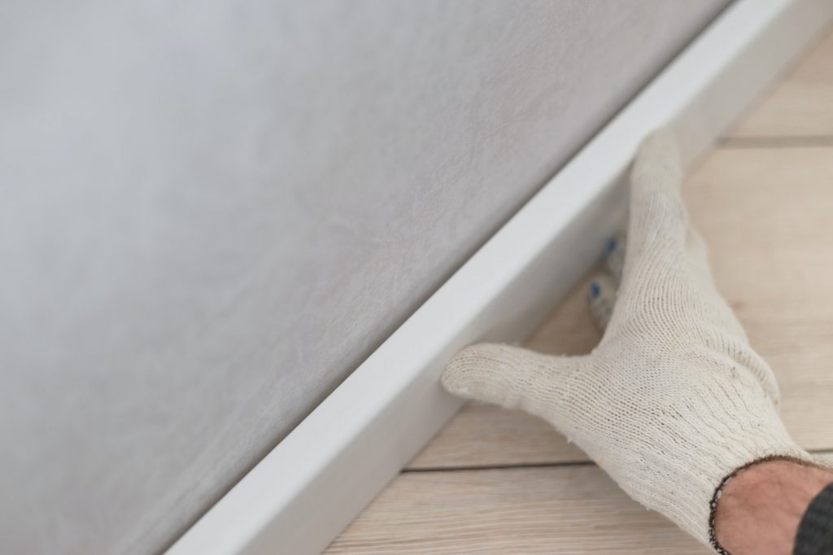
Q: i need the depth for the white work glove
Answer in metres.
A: Maybe 0.567m.
